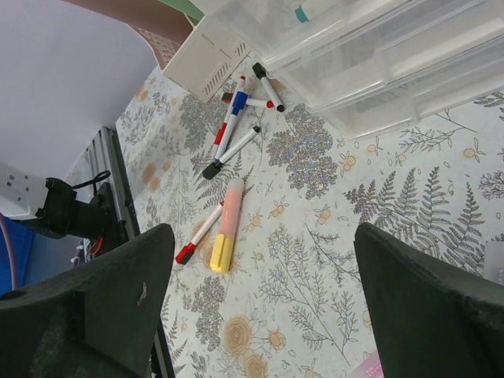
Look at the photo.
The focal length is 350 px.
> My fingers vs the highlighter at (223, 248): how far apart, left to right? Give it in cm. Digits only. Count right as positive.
-5.0
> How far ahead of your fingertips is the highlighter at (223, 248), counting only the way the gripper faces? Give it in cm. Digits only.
13.0
